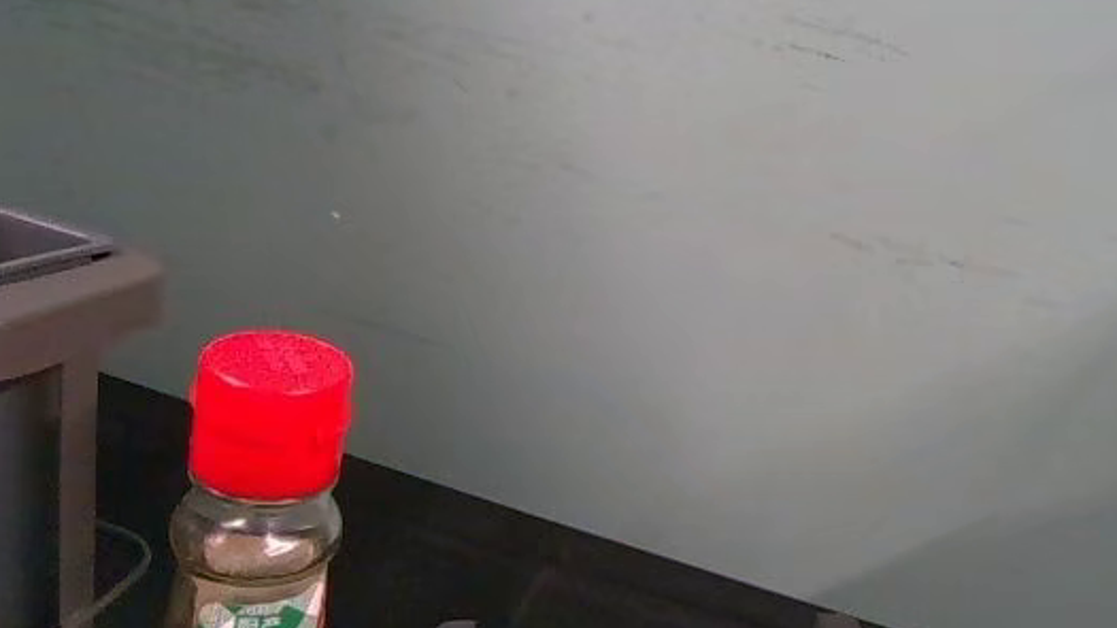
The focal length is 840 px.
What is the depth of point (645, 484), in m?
0.79
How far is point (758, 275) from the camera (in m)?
0.71
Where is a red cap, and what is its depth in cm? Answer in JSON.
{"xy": [271, 388], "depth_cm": 16.4}
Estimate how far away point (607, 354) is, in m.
0.76
